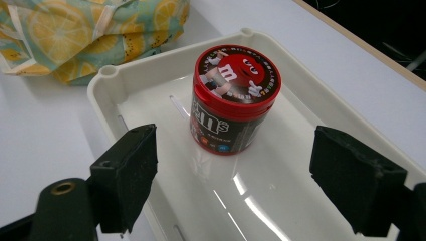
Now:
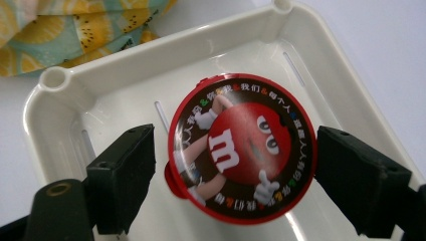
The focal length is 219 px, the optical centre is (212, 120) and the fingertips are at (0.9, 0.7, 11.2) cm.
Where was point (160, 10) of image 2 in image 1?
[172, 35]
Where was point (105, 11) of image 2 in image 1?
[143, 32]
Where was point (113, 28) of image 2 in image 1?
[145, 44]
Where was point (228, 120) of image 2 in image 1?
[227, 60]
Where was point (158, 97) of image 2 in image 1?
[172, 93]
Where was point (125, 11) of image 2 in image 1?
[153, 32]
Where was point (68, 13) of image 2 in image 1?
[122, 32]
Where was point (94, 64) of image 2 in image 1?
[133, 64]
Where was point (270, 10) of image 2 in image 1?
[240, 35]
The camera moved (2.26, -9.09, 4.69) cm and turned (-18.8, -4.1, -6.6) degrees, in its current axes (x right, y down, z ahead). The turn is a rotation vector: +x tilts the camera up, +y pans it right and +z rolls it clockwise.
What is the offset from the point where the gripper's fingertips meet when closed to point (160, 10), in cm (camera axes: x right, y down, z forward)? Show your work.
Same point in image 1: (172, 35)
Lens distortion: small
With the camera's turn undone = (172, 35) rotated by (18.8, 4.1, 6.6) degrees = (198, -67)
Parallax in y = -67 - 10 = -77 px
Pixels from centre = -67 - 120 = -187 px
Depth = (focal length · move down - pixels from centre · move ahead) / parallax = (219 · (-9.09) - (-187) · 4.69) / (-77) = (-1990.71 - (-877.03)) / (-77) = -1113.68 / (-77) = 14.5 cm
Right of the camera = (x - centre x) · depth / focal length = (160 - 212) · 14.5 / 219 = -3.4 cm
Down from the camera = (y - centre y) · depth / focal length = (10 - 120) · 14.5 / 219 = -7.3 cm
Offset = (right, down, depth) - fingertips = (-3.4, -7.3, 14.5) - (0.9, 0.7, 11.2) = (-4.3, -8.0, 3.3) cm
Between the fingers? no
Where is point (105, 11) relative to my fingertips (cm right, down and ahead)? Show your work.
Same point in image 1: (143, 32)
Lens distortion: small
With the camera's turn undone = (143, 32) rotated by (18.8, 4.1, 6.6) degrees = (164, -74)
Parallax in y = -74 - 11 = -85 px
Pixels from centre = -74 - 120 = -194 px
Depth = (focal length · move down - pixels from centre · move ahead) / parallax = (219 · (-9.09) - (-194) · 4.69) / (-85) = (-1990.71 - (-909.86)) / (-85) = -1080.85 / (-85) = 12.7 cm
Right of the camera = (x - centre x) · depth / focal length = (105 - 212) · 12.7 / 219 = -6.2 cm
Down from the camera = (y - centre y) · depth / focal length = (11 - 120) · 12.7 / 219 = -6.3 cm
Offset = (right, down, depth) - fingertips = (-6.2, -6.3, 12.7) - (0.9, 0.7, 11.2) = (-7.1, -7.0, 1.5) cm
Between the fingers? no
